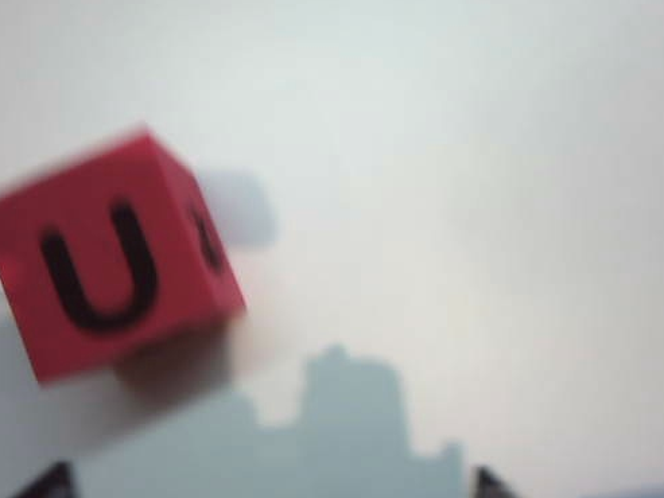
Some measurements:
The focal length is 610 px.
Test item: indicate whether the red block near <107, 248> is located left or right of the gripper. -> left
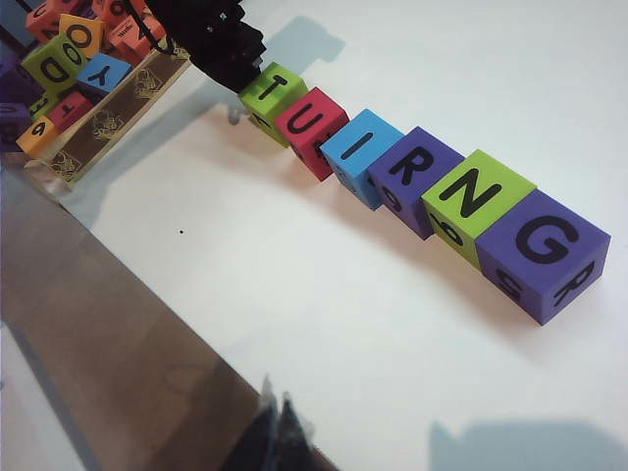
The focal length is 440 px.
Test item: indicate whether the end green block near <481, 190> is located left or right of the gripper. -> right
